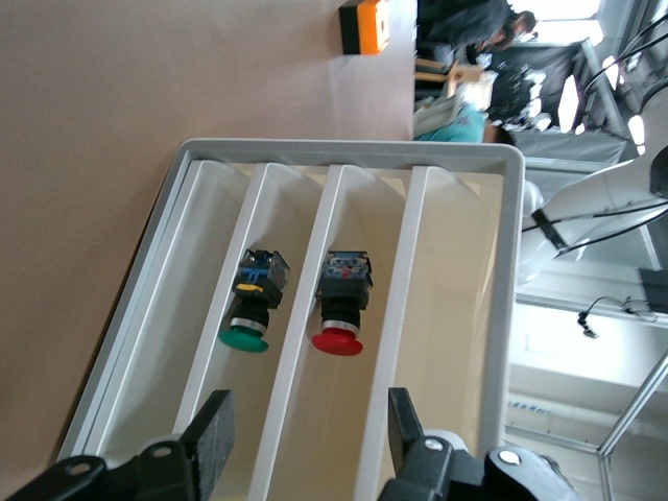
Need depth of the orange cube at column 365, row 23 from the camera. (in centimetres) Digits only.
65.7
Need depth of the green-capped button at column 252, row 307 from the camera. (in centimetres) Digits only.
30.7
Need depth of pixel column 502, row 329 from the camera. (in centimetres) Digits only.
24.2
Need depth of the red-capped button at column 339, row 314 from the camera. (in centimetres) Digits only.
29.4
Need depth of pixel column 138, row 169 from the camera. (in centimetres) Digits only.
32.2
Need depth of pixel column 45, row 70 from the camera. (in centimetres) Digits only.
24.5
